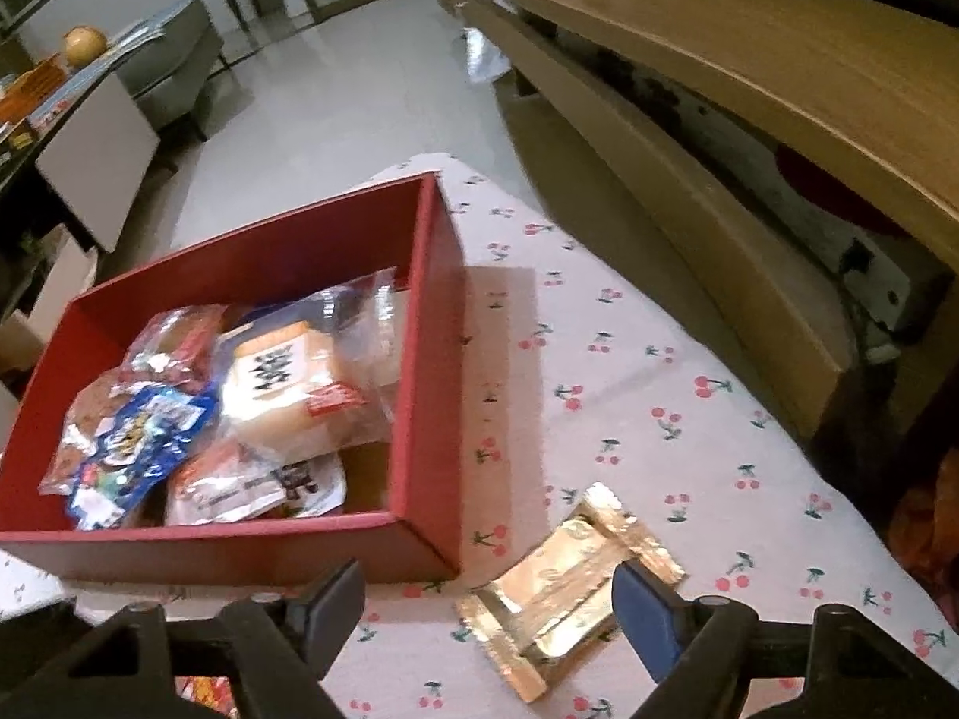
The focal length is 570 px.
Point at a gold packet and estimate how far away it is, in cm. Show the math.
Pixel: (547, 608)
Opposite edges: (488, 655), (644, 526)
Size in the image = √((644 - 488)² + (655 - 526)²) = 202 px
Real size ≈ 8.0 cm
Distance = focal length · real size / size in the image = 570 · 8.0 / 202 = 22.6 cm
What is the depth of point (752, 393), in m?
0.273
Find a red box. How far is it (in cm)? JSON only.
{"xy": [281, 259], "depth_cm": 31.0}
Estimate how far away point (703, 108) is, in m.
0.286
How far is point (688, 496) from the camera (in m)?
0.228
